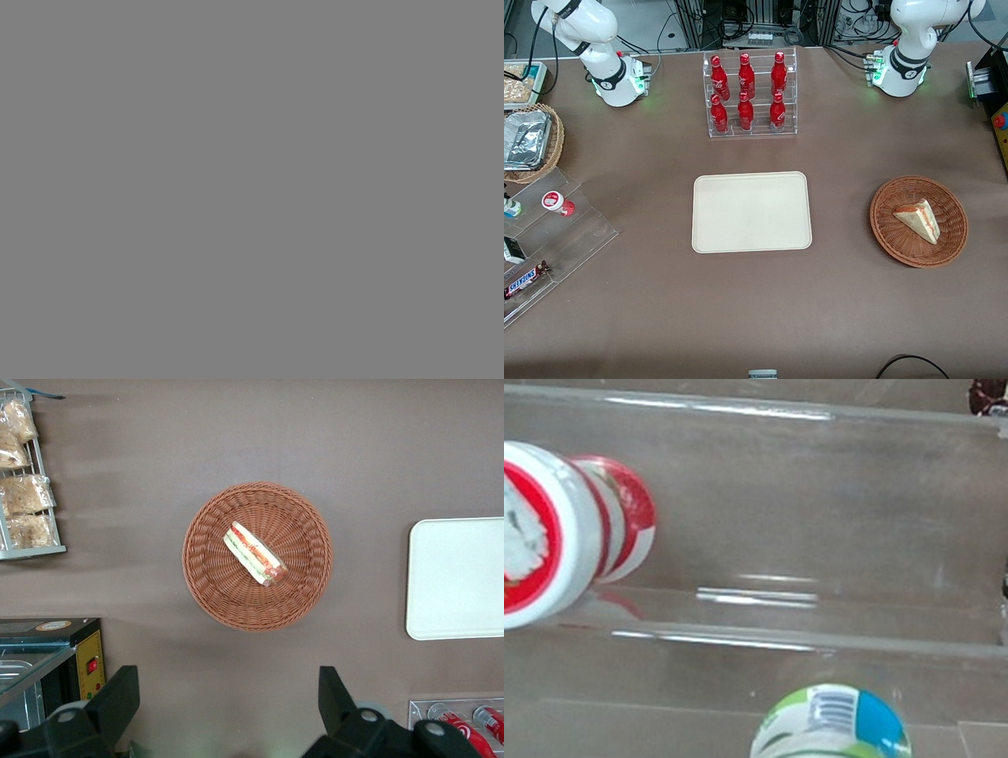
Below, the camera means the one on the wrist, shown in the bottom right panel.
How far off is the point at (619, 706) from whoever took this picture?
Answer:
Its depth is about 231 mm.
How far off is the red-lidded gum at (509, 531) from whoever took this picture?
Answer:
Its depth is about 204 mm.
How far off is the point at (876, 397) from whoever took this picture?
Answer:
Its depth is about 350 mm.
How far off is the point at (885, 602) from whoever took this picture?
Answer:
Its depth is about 286 mm.
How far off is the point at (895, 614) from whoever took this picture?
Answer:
Its depth is about 279 mm.
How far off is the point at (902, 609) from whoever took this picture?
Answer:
Its depth is about 282 mm.
